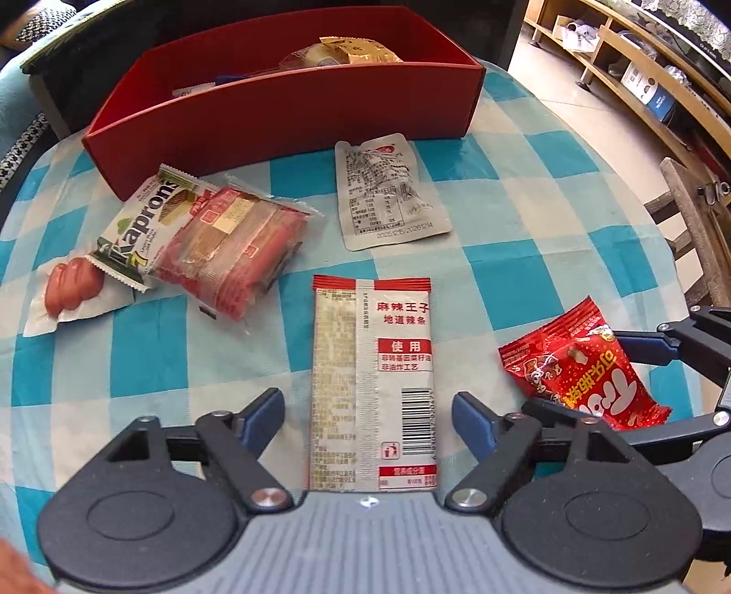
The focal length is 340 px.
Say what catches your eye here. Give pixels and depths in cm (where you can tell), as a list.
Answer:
- wrapped snack [360, 50]: 21.5 cm
- table [525, 219]: 21.2 cm
- sausage pouch [68, 292]

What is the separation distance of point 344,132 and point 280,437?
20.2 cm

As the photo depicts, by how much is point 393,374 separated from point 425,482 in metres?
0.053

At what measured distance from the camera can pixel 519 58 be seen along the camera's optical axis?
949mm

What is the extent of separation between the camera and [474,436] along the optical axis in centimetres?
11.5

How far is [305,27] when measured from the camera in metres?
0.255

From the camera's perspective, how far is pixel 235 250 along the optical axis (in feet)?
0.533

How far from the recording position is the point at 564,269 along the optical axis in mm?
198

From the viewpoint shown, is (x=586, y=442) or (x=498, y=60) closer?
(x=586, y=442)

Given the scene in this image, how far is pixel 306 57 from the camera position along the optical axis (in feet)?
0.763

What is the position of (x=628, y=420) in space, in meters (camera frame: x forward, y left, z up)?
(0.139, -0.142, -0.056)

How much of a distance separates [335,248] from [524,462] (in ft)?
0.504

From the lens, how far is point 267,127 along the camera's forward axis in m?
0.196

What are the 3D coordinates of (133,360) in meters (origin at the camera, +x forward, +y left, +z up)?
(0.158, 0.133, -0.024)

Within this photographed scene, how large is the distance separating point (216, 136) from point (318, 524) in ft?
0.751

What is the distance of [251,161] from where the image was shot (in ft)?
0.720

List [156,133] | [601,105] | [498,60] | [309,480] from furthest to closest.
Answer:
[601,105], [498,60], [156,133], [309,480]

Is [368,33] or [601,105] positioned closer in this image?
[368,33]
